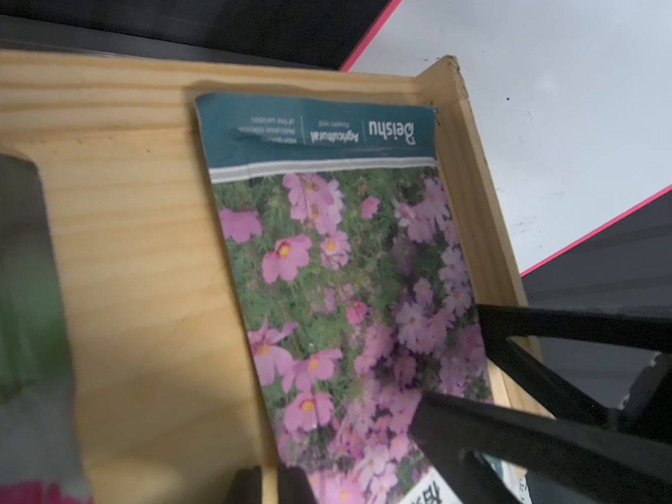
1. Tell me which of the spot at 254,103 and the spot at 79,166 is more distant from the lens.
The spot at 254,103
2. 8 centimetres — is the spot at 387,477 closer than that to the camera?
Nope
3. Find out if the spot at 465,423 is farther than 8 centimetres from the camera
Yep
